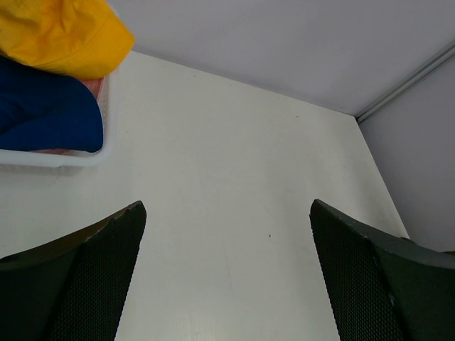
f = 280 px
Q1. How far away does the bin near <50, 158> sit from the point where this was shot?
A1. about 324 mm

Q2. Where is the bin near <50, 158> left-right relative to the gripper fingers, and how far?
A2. left by 210 mm

